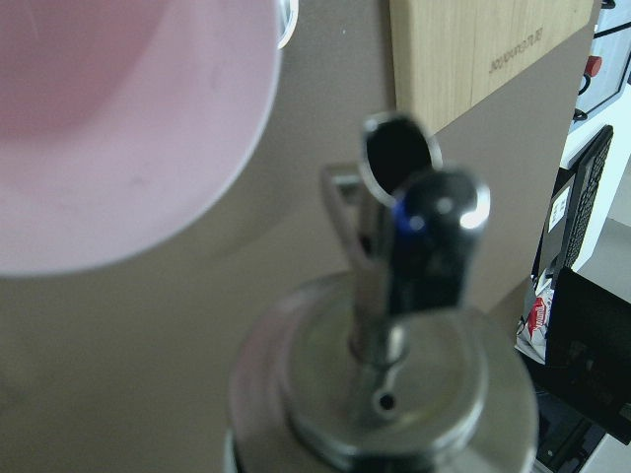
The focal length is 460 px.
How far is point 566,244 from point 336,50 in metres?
1.018

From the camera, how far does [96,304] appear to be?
23.3 centimetres

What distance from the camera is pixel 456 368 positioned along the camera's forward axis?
0.441 ft

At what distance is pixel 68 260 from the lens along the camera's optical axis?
0.083 m

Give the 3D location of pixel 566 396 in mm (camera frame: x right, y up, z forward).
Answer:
(494, -320, 900)

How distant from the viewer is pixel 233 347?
322mm

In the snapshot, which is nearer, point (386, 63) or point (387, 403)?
point (387, 403)

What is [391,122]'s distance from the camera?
0.103 metres

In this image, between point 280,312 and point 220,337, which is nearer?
point 280,312

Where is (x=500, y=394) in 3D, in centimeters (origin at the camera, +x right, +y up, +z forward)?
(5.5, -4.7, 13.5)

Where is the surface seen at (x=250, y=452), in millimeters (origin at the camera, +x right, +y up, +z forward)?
(-18, -59, 123)

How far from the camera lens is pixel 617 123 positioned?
3.284ft

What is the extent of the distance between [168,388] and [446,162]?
0.283 metres

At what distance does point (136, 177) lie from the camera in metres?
0.104

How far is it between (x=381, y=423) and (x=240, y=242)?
0.580 feet

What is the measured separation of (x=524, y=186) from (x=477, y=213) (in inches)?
19.12

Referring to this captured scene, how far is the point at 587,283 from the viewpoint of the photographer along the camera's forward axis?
28.33 inches

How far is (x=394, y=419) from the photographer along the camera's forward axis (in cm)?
12.2

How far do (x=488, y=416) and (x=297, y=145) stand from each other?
0.188 m

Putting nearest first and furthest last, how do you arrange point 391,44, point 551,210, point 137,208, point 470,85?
1. point 137,208
2. point 391,44
3. point 470,85
4. point 551,210

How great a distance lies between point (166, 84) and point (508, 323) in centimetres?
78.2

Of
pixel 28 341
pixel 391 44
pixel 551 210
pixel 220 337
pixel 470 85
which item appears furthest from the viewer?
pixel 551 210

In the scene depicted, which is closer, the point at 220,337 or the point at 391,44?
the point at 391,44
